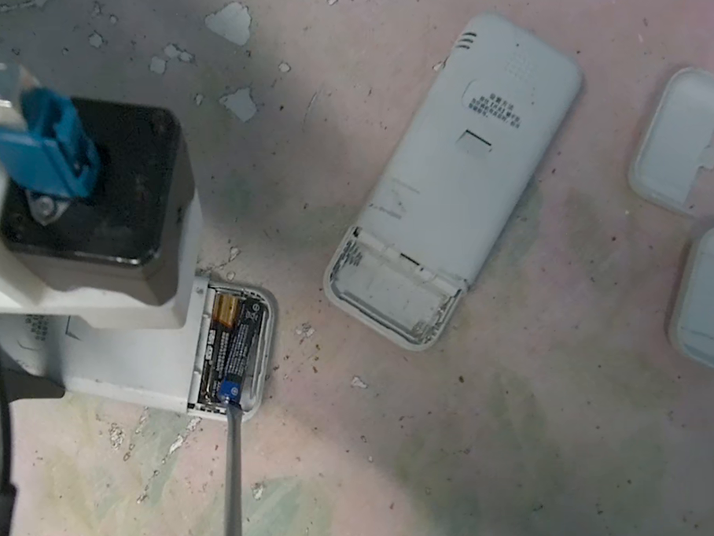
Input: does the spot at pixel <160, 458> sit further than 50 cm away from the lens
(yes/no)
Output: No.
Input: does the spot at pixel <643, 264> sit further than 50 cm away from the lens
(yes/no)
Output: No.
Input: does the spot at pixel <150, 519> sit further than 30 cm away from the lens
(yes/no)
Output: No.
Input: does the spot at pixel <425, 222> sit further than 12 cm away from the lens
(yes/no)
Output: Yes.
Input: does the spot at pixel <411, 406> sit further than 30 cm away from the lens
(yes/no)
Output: No.
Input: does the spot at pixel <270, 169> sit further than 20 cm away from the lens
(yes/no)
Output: Yes.
